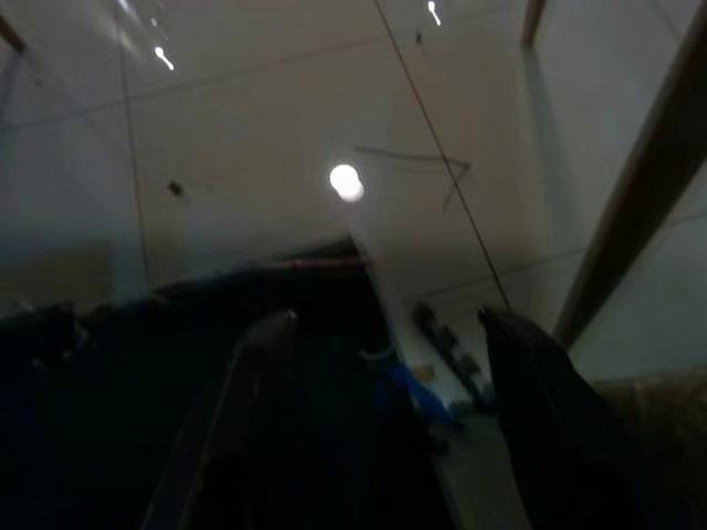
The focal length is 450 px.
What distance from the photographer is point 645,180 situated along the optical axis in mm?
359

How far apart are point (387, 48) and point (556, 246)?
1.819ft

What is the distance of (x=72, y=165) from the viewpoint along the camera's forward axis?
35.30 inches

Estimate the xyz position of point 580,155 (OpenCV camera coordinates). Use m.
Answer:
(0.451, -0.214, 0.877)

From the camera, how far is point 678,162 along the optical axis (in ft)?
1.100

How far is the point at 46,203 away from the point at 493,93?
0.910 m

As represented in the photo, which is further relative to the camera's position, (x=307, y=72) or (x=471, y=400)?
(x=307, y=72)

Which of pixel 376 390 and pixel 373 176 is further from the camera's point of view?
pixel 373 176

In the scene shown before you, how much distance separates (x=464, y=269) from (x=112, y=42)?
91.5 cm

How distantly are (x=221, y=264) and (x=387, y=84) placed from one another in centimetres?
50.3

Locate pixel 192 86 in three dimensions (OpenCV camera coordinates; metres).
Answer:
(-0.333, -0.378, 0.958)

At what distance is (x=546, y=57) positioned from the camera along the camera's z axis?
0.917 metres

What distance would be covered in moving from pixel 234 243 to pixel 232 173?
0.478ft

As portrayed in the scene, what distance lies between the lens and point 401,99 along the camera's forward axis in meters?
0.932

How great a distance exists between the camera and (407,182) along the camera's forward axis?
0.868 meters

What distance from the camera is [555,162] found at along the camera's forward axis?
875mm

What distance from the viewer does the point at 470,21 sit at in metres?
1.001

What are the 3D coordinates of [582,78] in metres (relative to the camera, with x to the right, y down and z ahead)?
(0.458, -0.365, 0.881)

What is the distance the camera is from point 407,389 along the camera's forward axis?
701 mm

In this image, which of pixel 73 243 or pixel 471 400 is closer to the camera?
pixel 471 400

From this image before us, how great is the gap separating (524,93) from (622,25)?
236 mm
